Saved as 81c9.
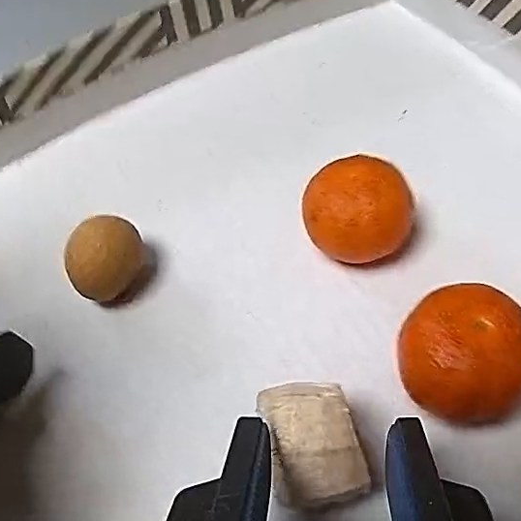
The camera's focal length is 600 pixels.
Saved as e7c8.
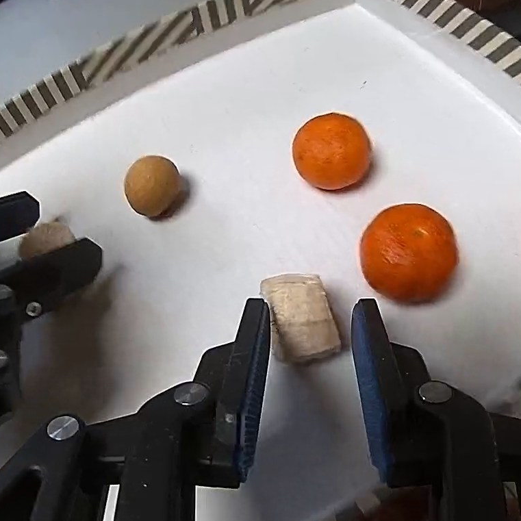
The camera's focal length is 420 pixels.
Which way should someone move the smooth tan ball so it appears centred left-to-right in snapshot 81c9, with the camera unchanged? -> right
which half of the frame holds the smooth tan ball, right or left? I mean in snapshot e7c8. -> left
